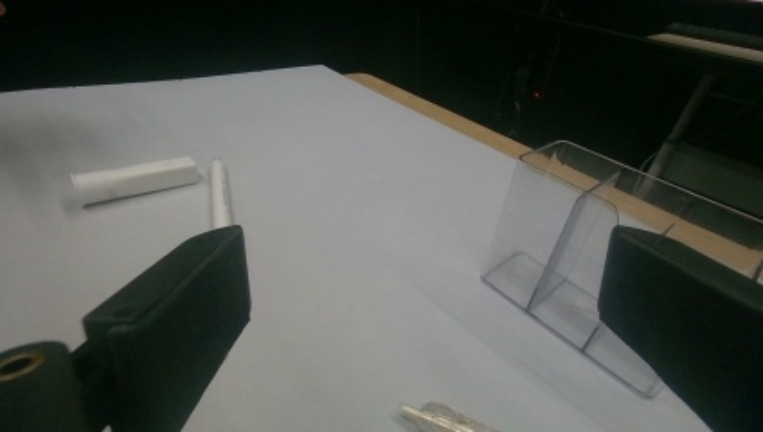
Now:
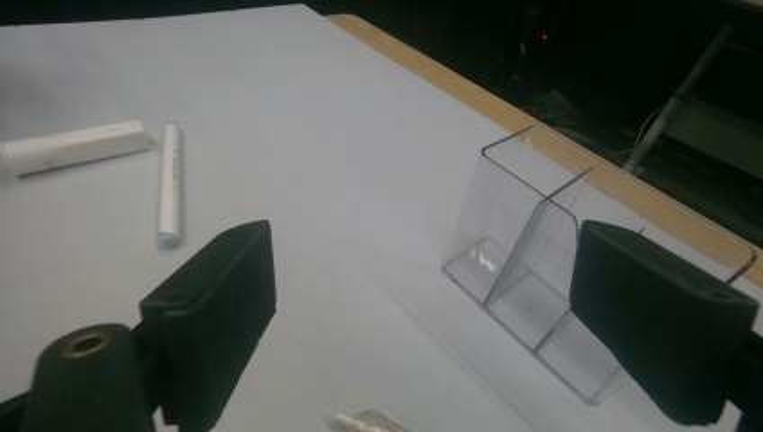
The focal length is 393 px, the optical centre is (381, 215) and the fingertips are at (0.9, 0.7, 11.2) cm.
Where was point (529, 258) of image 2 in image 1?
[564, 268]
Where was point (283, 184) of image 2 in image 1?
[321, 209]
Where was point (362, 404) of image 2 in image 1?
[426, 396]
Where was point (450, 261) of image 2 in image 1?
[489, 273]
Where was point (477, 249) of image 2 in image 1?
[513, 262]
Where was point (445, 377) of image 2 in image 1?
[500, 373]
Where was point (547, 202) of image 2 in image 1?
[587, 197]
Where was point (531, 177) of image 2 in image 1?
[568, 178]
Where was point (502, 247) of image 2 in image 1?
[536, 259]
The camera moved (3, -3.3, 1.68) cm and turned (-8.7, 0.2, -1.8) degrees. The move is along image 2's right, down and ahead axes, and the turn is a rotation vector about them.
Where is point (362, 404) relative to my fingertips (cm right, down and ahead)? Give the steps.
Match in image 1: (426, 396)
Lens distortion: small
Without the rotation = (426, 396) rotated by (8.7, -0.2, 1.8) degrees = (418, 329)
Parallax in y = 329 - 404 = -75 px
Pixels from centre = 329 - 215 = 114 px
Depth = (focal length * move down - pixels from centre * move ahead) / parallax = (393 * (-3.3) - 114 * 1.68) / (-75) = (-1296.9 - 191.52) / (-75) = -1488.42 / (-75) = 19.8 cm
Right of the camera = (x - centre x) * depth / focal length = (362 - 381) * 19.8 / 393 = -1.0 cm
Down from the camera = (y - centre y) * depth / focal length = (404 - 215) * 19.8 / 393 = 9.5 cm
From the fingertips = (right, down, depth) - fingertips = (-1.0, 9.5, 19.8) - (0.9, 0.7, 11.2) = (-1.9, 8.8, 8.6) cm
Between the fingers? no
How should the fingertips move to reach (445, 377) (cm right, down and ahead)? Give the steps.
Match in image 1: (500, 373)
Lens distortion: small
Without the rotation = (500, 373) rotated by (8.7, -0.2, 1.8) degrees = (489, 310)
Parallax in y = 310 - 377 = -67 px
Pixels from centre = 310 - 215 = 95 px
Depth = (focal length * move down - pixels from centre * move ahead) / parallax = (393 * (-3.3) - 95 * 1.68) / (-67) = (-1296.9 - 159.6) / (-67) = -1456.5 / (-67) = 21.7 cm
Right of the camera = (x - centre x) * depth / focal length = (445 - 381) * 21.7 / 393 = 3.5 cm
Down from the camera = (y - centre y) * depth / focal length = (377 - 215) * 21.7 / 393 = 8.9 cm
From the fingertips = (right, down, depth) - fingertips = (3.5, 8.9, 21.7) - (0.9, 0.7, 11.2) = (2.6, 8.2, 10.5) cm
Between the fingers? no
